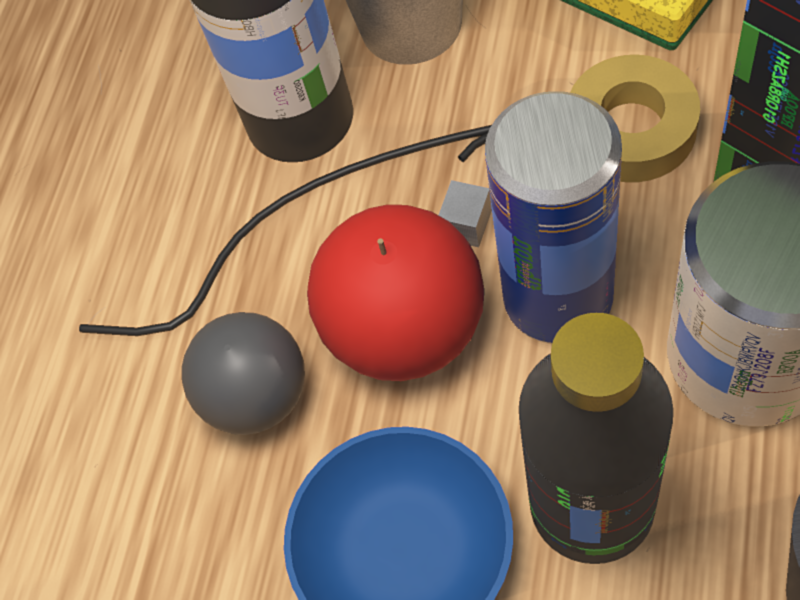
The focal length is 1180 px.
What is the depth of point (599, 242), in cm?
48.6
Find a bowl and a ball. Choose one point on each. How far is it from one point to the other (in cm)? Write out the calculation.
Bowl: pixel (399, 522), depth ≈ 52.9 cm
Ball: pixel (243, 373), depth ≈ 51.9 cm
Difference in the image plane ≈ 9.6 cm
Depth difference = 52.9 - 51.9 = 1.0 cm
Total distance = √(difference in the image plane² + depth difference²) = √(9.6² + 1.0²) = 9.7 cm
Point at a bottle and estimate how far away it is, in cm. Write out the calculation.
Pixel: (595, 440)
Opposite edges: (522, 446), (670, 430)
Span in the image = √((670 - 522)² + (446 - 430)²) = 149 px
Actual span ≈ 5.3 cm
Distance from the camera = focal length × actual span / span in the image = 1180 × 5.3 / 149 = 42.0 cm
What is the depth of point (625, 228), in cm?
58.7
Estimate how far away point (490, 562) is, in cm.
50.5
